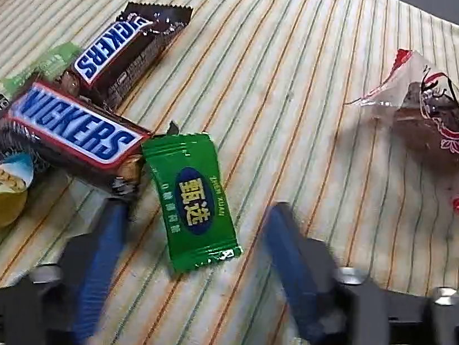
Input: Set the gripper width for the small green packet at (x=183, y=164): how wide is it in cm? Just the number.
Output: 2.1
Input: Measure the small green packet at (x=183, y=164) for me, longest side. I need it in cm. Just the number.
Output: 4.6
